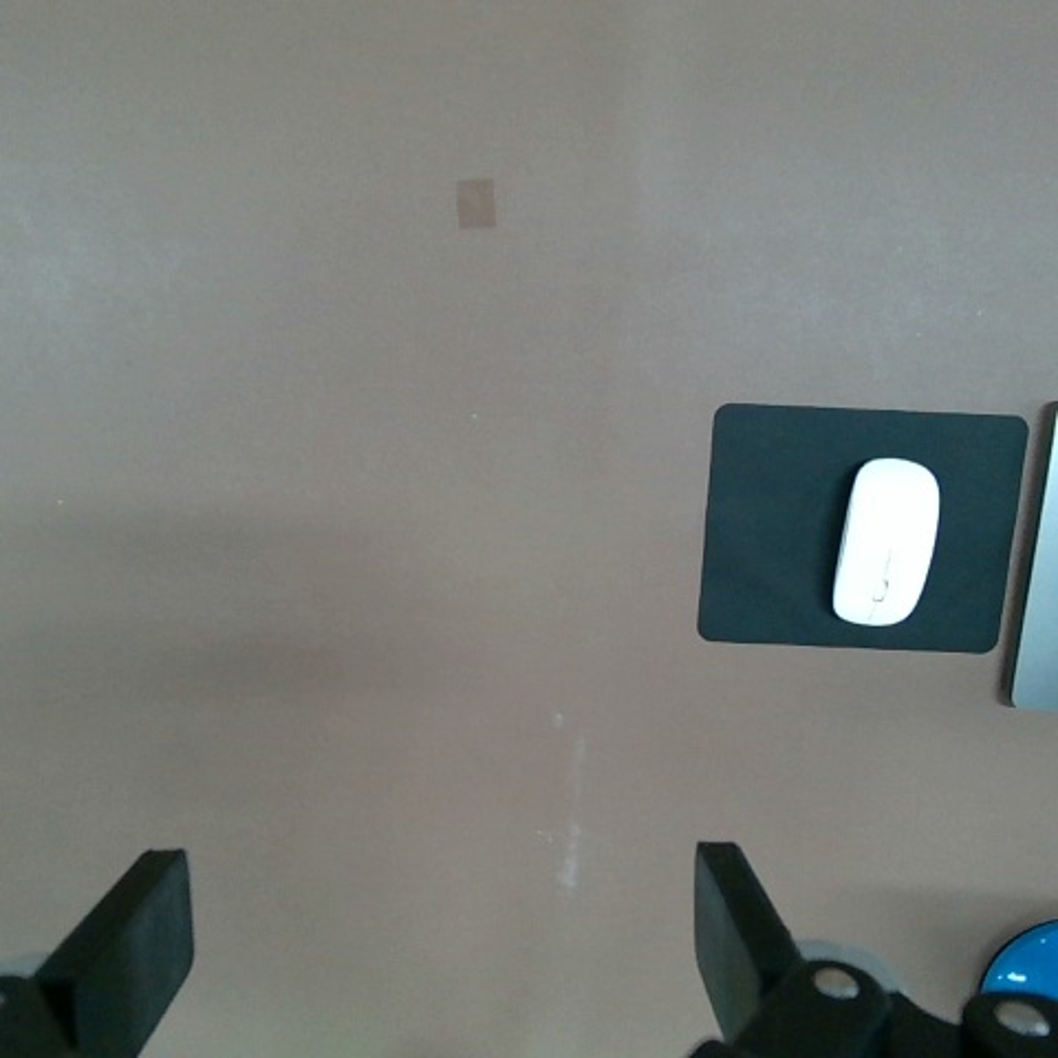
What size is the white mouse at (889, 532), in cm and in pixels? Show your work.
True size ≈ 11.0 cm
Edges: (871, 624), (904, 462)
Size in the image = √((904 − 871)² + (624 − 462)²) = 165 px
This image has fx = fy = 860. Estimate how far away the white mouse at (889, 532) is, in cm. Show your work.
Depth = focal length × true size ÷ size in the image = 860 × 11.0 ÷ 165 = 57.3 cm
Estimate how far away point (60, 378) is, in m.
0.572
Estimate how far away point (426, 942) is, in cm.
63.7
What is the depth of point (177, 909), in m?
0.145
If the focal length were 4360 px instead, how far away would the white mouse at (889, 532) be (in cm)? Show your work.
Depth = focal length × true size ÷ size in the image = 4360 × 11.0 ÷ 165 = 290.7 cm
